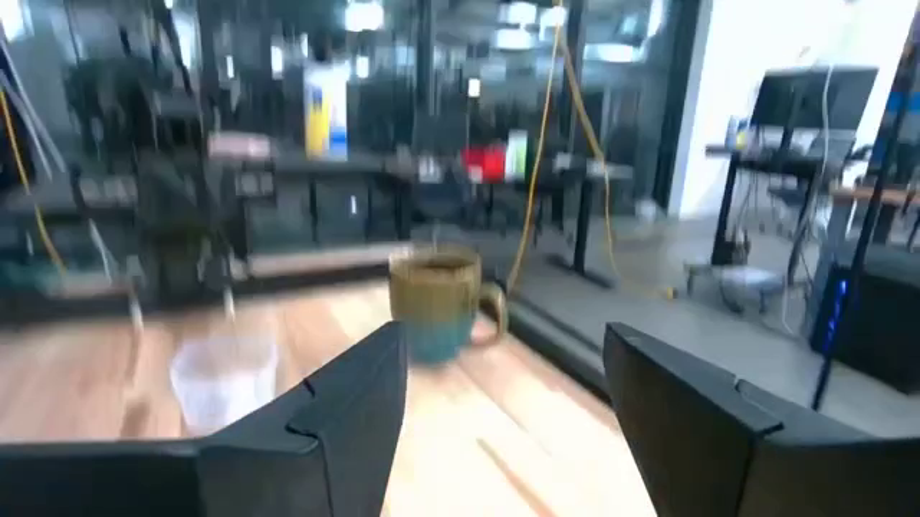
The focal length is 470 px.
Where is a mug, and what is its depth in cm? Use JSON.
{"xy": [443, 303], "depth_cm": 47.5}
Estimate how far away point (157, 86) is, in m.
0.498
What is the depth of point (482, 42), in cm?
374.4
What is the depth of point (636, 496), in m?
0.348
